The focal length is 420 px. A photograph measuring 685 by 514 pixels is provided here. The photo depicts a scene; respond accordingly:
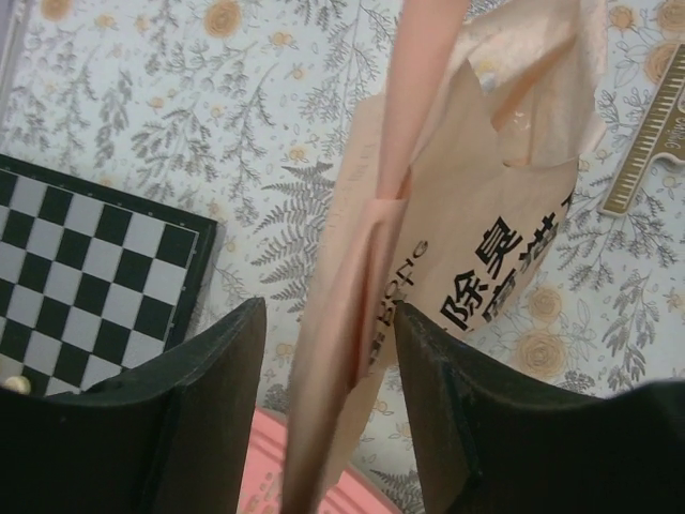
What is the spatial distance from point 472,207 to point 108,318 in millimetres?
371

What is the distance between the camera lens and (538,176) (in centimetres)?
17.5

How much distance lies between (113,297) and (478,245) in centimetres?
35.8

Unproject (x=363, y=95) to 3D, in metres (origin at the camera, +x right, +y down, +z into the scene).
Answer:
(0.027, -0.152, 0.386)

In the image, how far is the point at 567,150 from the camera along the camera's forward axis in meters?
0.181

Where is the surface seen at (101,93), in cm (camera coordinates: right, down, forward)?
(-24.7, -17.7, 44.0)

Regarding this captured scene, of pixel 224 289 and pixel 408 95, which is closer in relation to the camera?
pixel 408 95

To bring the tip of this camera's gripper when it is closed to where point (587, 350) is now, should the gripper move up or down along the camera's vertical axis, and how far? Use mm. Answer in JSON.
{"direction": "down", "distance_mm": 55}

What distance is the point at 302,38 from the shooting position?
0.400 m

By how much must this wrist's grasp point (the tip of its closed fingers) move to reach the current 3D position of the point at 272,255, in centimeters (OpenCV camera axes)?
(-5.6, -2.3, 24.5)

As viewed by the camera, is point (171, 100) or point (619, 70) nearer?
point (619, 70)

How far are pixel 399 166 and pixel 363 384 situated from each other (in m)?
0.063

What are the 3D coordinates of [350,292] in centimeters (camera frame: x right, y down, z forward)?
(0.4, 0.8, 10.9)

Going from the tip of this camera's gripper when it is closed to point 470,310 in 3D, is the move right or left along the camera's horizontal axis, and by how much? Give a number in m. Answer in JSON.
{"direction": "right", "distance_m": 0.059}

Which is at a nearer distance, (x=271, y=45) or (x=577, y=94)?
(x=577, y=94)

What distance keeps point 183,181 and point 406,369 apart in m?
0.382

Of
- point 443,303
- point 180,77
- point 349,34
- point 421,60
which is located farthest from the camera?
point 180,77

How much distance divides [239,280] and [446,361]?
33.4cm

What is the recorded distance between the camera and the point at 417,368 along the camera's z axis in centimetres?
8.7

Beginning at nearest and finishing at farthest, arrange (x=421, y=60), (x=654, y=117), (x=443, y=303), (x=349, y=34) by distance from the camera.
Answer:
(x=421, y=60)
(x=443, y=303)
(x=654, y=117)
(x=349, y=34)

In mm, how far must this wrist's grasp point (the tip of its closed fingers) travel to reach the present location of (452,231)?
54

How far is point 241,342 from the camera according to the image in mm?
102

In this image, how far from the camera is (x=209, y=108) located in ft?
1.361

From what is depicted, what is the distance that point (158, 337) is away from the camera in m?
0.390

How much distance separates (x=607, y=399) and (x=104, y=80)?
0.526 m

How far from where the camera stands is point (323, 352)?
4.51 inches

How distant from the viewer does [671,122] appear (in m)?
0.326
